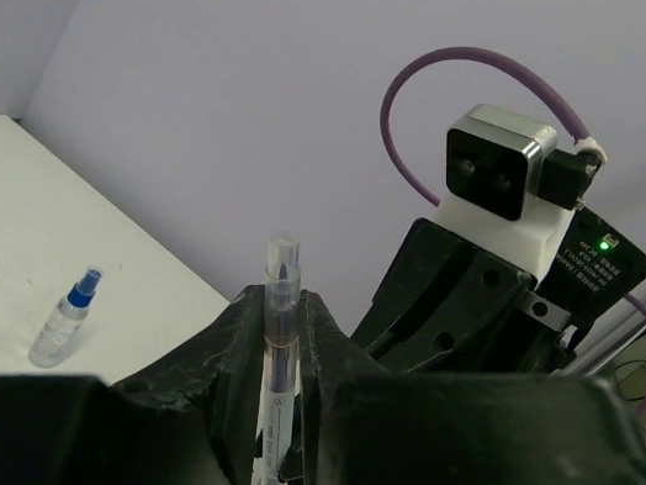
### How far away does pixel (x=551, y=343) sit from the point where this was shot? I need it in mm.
Approximately 226 mm.

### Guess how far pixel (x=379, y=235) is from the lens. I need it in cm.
Somewhere near 79.0 cm.

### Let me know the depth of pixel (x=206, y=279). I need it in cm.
Close to 87.1 cm.

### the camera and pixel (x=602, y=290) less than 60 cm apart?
yes

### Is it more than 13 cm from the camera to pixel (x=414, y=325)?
yes

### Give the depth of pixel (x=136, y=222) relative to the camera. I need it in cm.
Estimated at 86.9 cm.

